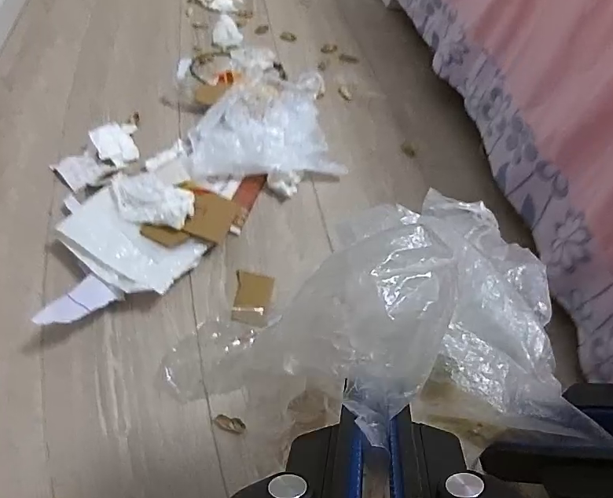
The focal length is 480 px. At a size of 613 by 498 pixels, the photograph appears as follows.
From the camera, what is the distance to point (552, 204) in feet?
1.849

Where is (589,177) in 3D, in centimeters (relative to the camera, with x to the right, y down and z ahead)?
(32.7, -8.8, 49.2)

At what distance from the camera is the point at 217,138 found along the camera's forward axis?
57.4 centimetres

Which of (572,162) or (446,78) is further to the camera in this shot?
(446,78)

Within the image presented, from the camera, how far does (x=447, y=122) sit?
2.519 feet

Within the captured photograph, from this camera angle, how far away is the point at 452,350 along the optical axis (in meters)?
0.128

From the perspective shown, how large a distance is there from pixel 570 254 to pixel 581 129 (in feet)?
0.502

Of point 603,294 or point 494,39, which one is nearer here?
point 603,294

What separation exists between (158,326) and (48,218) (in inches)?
7.82

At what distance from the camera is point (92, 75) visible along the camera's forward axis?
0.670 m

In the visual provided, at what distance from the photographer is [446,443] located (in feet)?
0.295

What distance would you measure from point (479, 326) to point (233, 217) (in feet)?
1.423

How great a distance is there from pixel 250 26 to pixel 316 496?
87.2 cm

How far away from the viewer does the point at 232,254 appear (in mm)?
541

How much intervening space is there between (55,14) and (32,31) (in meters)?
0.064

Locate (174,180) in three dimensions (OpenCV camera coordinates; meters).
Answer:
(-0.157, -0.081, 0.554)

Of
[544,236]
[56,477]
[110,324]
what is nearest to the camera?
[56,477]

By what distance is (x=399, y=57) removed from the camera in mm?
857

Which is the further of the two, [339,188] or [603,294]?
[339,188]

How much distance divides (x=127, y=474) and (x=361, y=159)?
1.629 feet

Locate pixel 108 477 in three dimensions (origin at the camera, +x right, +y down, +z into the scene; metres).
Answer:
(-0.188, 0.203, 0.380)

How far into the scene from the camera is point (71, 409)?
0.408 m

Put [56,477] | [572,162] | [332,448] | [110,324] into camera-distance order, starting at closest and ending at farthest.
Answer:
[332,448] → [56,477] → [110,324] → [572,162]
